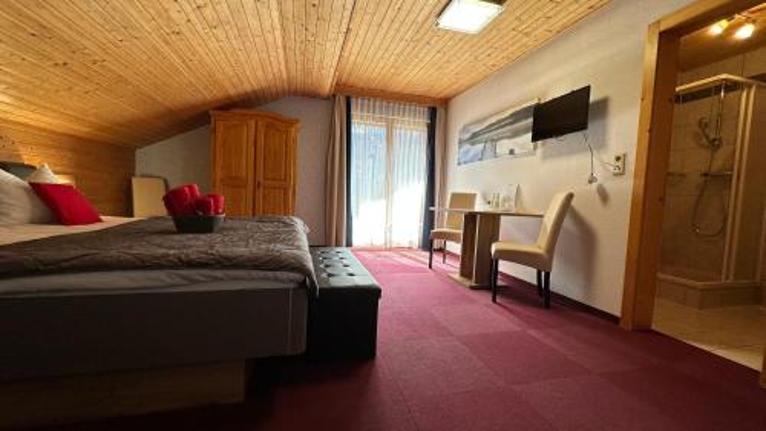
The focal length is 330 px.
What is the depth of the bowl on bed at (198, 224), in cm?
181.6
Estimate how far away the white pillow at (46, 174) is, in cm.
237.0
